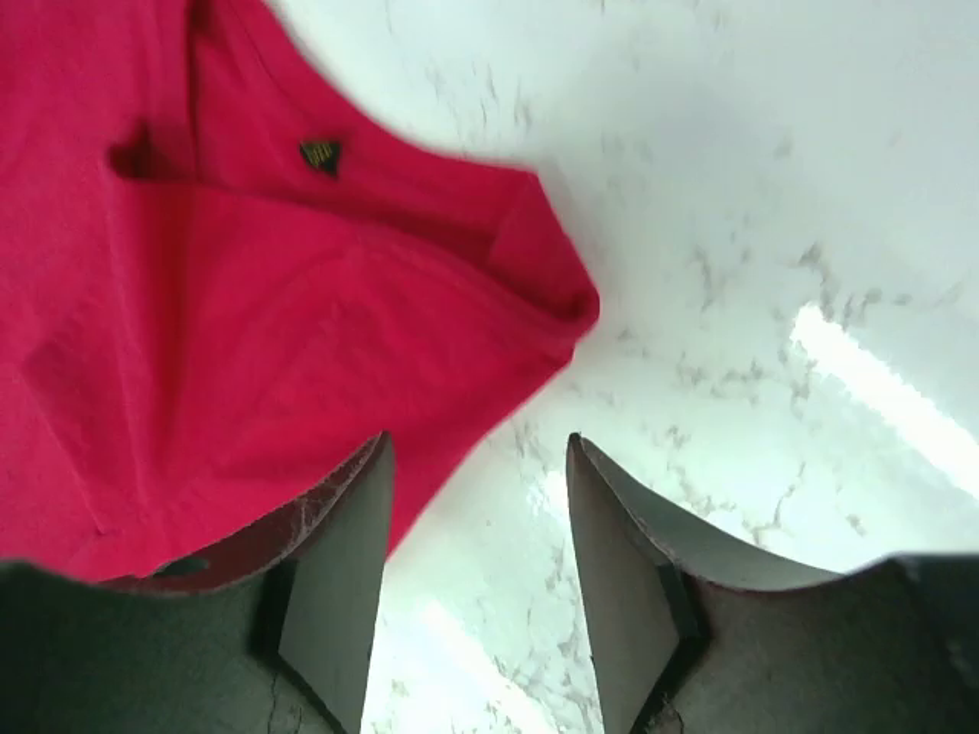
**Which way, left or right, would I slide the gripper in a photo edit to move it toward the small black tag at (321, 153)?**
left

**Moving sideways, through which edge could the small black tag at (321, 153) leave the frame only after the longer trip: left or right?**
right

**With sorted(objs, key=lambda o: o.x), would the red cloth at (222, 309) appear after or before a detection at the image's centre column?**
before

